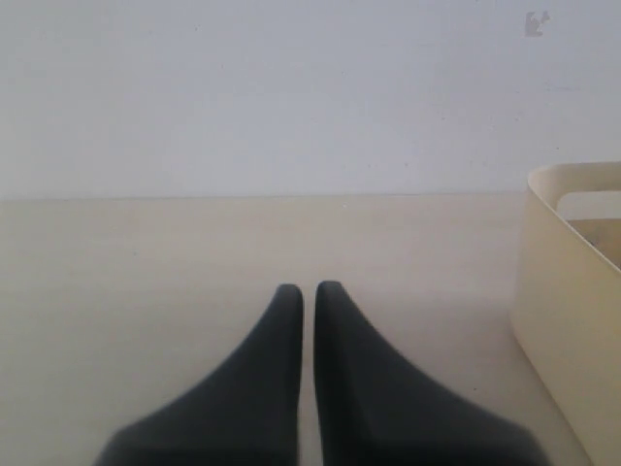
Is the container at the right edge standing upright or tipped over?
Upright

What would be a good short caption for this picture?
Robot gripper above a bare beige surface

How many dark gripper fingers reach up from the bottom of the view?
Two

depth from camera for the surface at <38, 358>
40.9 cm.

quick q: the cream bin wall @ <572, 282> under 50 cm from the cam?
Yes.

